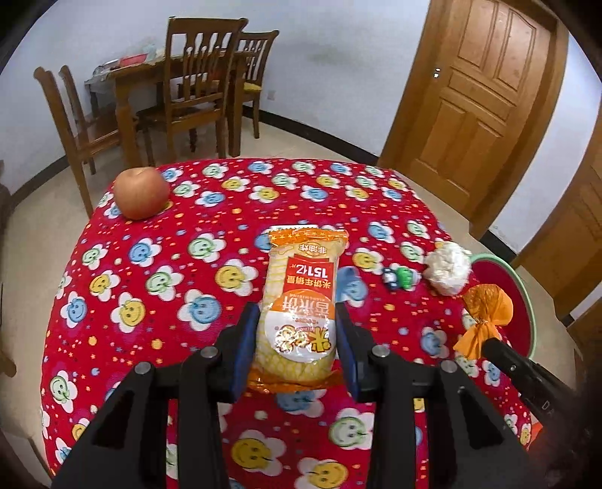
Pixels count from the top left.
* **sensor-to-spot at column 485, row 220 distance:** 1241 millimetres
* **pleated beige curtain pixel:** Pleated beige curtain not found
